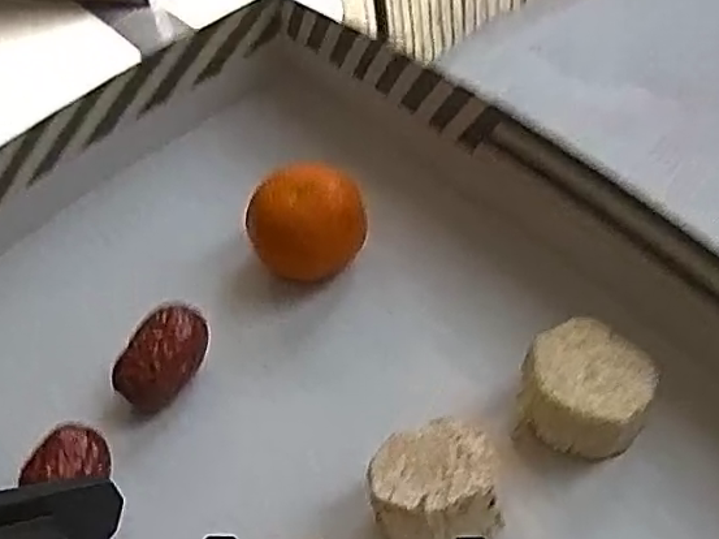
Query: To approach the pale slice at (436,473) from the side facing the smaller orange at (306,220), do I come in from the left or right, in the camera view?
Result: left
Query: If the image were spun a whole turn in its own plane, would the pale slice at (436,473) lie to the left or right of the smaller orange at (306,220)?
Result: right
